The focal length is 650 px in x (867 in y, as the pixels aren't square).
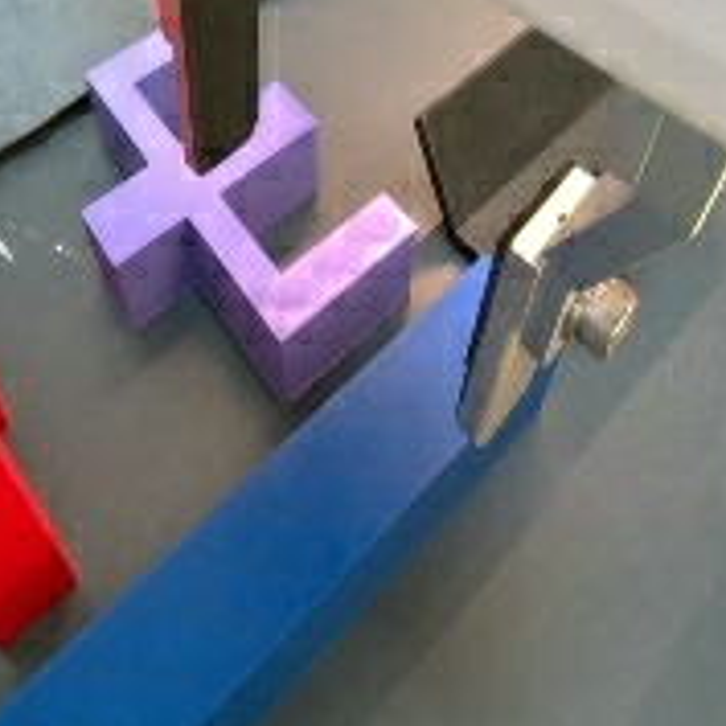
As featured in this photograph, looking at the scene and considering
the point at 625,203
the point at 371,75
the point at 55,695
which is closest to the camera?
the point at 625,203

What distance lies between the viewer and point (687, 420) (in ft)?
0.84

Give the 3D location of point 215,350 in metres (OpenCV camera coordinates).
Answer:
(-0.061, -0.004, 0.260)

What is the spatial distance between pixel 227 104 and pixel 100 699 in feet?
0.40

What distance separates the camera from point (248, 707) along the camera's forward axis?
180mm

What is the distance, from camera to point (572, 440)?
0.25m

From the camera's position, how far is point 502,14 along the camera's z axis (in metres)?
0.37

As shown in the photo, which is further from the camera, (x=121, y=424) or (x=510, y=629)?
(x=121, y=424)

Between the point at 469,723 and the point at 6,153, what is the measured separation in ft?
0.95

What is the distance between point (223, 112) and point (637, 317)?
0.19 meters

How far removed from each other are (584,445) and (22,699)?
0.20m

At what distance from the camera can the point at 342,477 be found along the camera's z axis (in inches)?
7.68

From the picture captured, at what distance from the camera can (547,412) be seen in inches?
10.00

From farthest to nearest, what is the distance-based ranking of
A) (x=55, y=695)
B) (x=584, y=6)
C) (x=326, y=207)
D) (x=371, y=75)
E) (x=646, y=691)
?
(x=371, y=75), (x=326, y=207), (x=646, y=691), (x=55, y=695), (x=584, y=6)

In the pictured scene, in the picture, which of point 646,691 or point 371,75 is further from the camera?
point 371,75

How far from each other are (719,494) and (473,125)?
145mm

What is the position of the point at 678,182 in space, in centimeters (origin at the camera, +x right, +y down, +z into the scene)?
(4.5, -1.9, 9.7)

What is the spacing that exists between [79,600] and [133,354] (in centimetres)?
7.9

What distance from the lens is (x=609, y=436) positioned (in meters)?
0.25

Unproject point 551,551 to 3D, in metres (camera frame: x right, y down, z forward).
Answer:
(0.065, 0.049, 0.228)

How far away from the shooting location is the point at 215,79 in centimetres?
16.3

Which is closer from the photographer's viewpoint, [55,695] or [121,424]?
[55,695]

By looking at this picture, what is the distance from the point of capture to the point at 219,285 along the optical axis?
0.26 m
